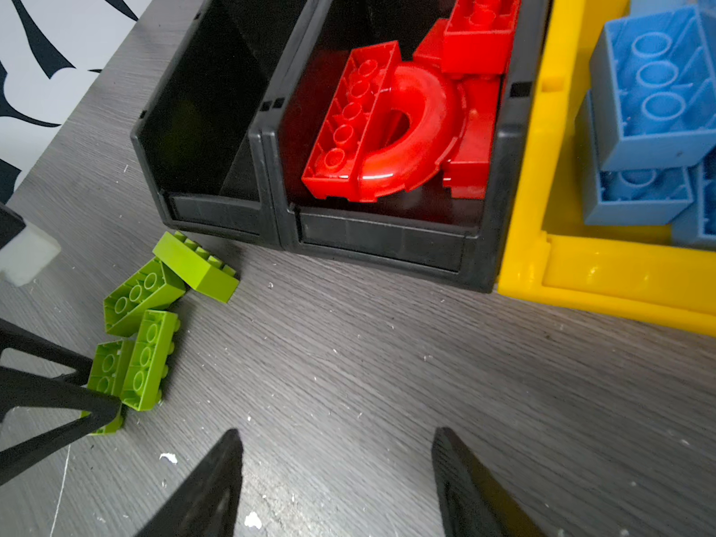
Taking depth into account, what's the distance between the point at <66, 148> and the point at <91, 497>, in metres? 0.453
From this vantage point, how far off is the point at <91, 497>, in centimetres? 20.4
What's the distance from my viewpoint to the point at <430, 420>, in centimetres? 15.6
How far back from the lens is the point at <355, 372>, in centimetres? 17.7
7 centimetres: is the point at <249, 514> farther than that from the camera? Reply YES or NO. YES
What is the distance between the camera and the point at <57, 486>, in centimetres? 21.7
